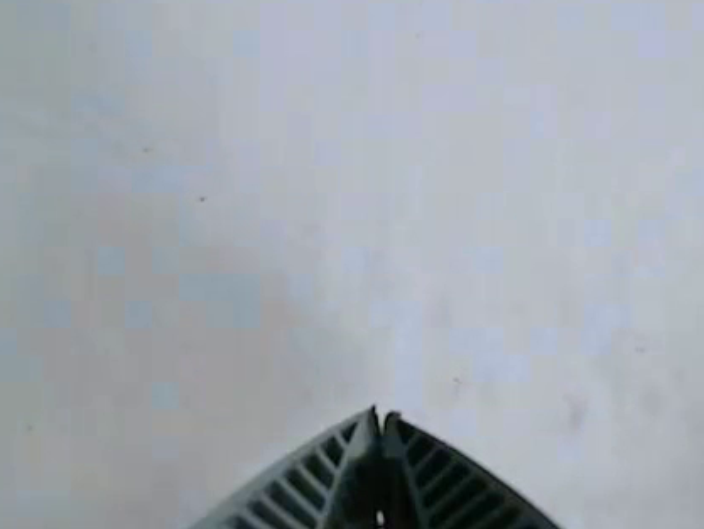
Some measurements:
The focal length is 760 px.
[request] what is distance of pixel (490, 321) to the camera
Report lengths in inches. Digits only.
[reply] 6.5
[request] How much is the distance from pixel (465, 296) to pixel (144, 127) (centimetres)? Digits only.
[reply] 8.4
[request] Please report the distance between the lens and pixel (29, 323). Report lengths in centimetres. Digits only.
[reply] 17.5
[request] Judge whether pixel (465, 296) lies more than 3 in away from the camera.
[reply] Yes
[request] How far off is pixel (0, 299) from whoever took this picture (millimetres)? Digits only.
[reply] 177
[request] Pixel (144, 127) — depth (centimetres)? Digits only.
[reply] 18.4
